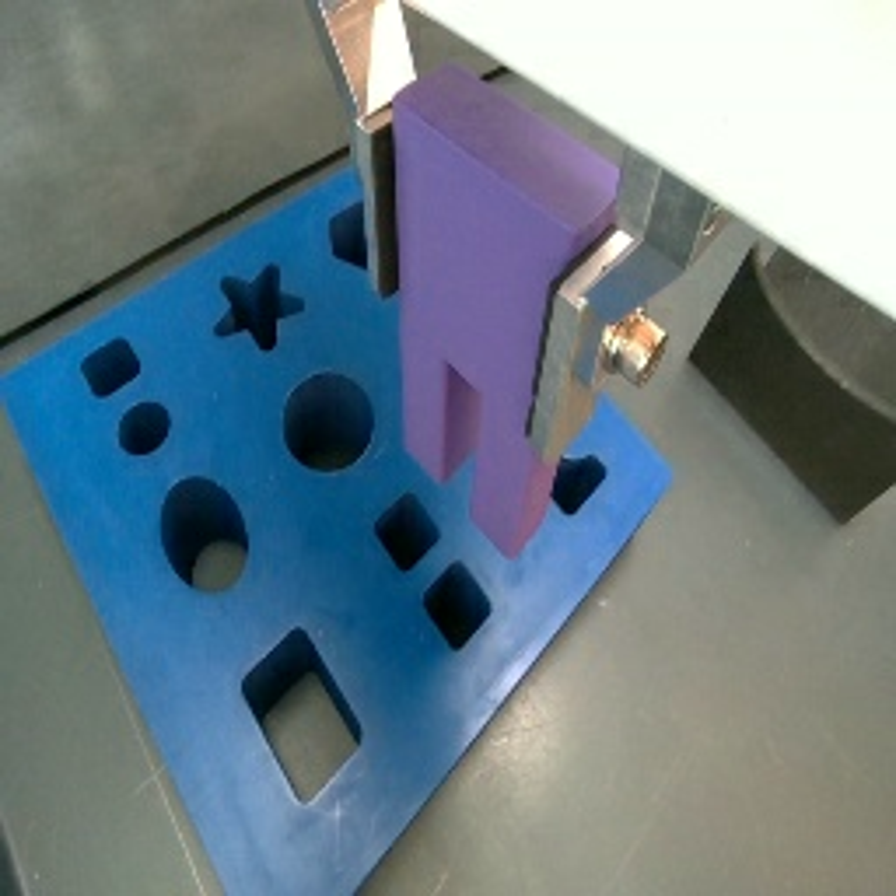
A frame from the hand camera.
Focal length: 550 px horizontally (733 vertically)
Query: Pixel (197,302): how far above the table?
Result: Its height is 4.9 cm.
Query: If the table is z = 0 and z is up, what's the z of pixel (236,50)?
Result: Its height is 5.7 cm.
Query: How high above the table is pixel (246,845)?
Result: It's 4.9 cm up.
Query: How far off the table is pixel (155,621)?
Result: It's 4.9 cm up.
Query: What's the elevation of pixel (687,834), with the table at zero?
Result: It's 0.0 cm up.
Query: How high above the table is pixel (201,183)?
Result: It's 1.9 cm up.
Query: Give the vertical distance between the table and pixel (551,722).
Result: Its height is 0.0 cm.
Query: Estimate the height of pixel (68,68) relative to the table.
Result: It's 7.0 cm up.
